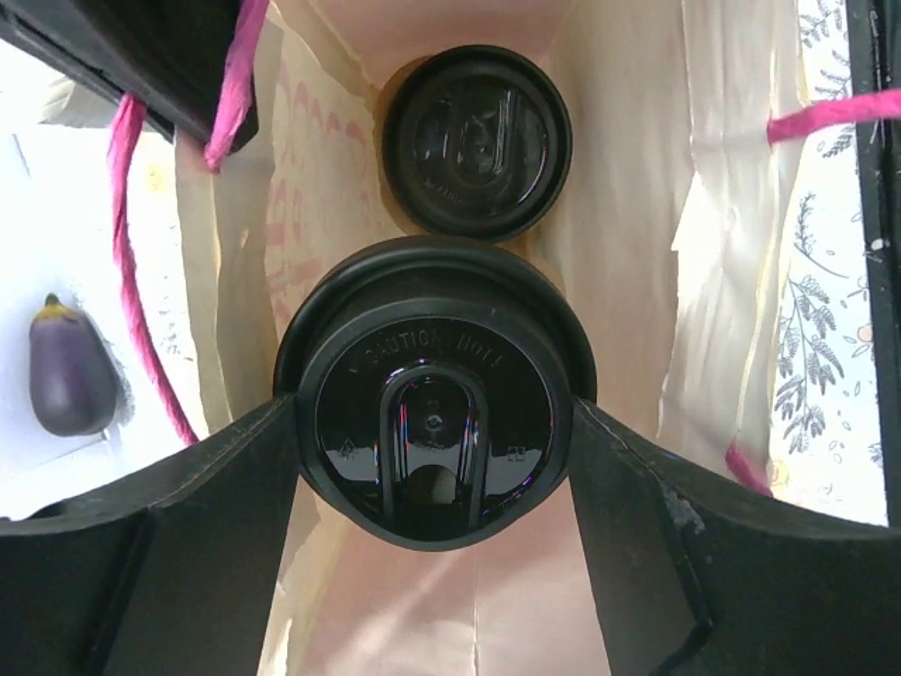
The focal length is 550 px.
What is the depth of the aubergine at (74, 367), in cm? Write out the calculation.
Physical size ~ 13.2 cm
Opposite edges: (74, 310), (74, 435)
Apparent size = 435 - 310 = 125 px
Depth = focal length * physical size / apparent size = 550 * 13.2 / 125 = 58.1 cm
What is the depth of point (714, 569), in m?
0.070
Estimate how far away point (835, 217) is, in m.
0.300
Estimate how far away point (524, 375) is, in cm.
13.4
